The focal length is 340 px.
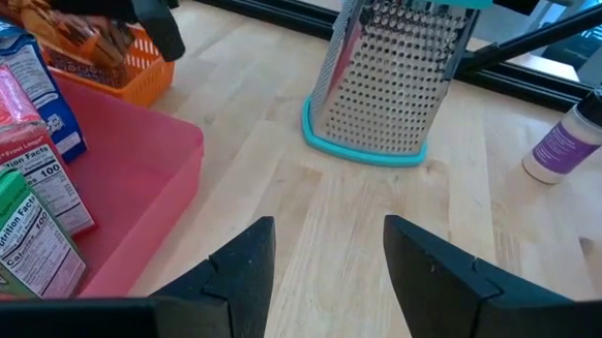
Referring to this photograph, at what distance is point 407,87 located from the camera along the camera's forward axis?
329 millimetres

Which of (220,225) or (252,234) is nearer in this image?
(252,234)

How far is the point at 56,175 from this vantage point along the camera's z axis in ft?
0.713

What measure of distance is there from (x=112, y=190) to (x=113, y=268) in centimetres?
12.3

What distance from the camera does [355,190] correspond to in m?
0.354

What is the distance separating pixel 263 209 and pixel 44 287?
0.174m

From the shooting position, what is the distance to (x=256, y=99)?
42.8 centimetres

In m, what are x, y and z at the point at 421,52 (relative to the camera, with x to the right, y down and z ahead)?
(0.109, -0.106, 0.304)

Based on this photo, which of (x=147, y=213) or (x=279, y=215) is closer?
(x=147, y=213)

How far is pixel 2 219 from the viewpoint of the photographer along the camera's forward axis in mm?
163

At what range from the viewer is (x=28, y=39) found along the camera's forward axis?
0.791 feet

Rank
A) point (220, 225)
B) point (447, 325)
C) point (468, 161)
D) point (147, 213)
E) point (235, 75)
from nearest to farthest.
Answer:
1. point (447, 325)
2. point (147, 213)
3. point (220, 225)
4. point (468, 161)
5. point (235, 75)

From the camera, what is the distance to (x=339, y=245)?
0.309 m

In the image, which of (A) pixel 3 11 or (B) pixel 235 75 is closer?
(A) pixel 3 11

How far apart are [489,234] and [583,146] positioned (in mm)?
147

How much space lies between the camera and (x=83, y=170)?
1.034 ft

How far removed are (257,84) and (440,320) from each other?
415 millimetres

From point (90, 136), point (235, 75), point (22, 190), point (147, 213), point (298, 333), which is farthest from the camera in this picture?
point (235, 75)

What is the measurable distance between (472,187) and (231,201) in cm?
27.1

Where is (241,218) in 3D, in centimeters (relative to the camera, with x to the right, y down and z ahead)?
(-5.5, 4.6, 31.1)

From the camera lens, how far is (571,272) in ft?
1.078

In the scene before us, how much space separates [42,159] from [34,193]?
0.106 feet

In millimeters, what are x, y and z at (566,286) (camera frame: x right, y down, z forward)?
(251, 112, 317)
